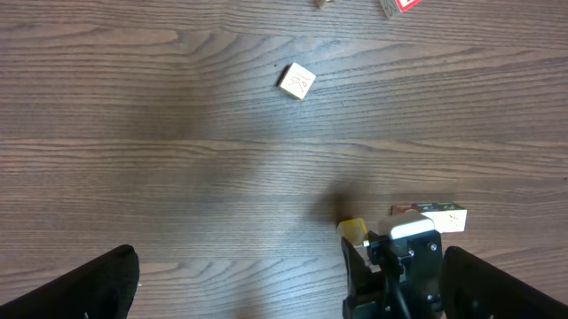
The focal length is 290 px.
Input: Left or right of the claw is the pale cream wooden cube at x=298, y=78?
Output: right
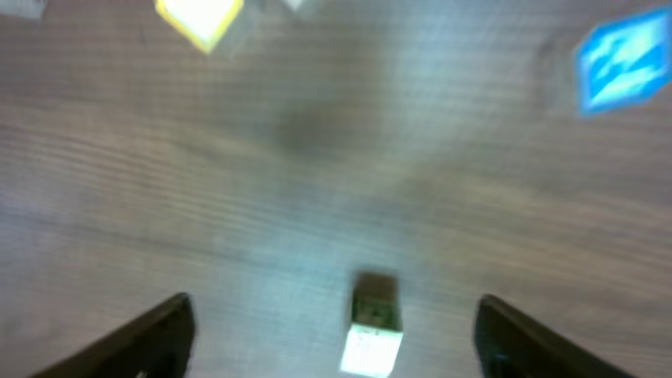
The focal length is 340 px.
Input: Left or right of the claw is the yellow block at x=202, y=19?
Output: left
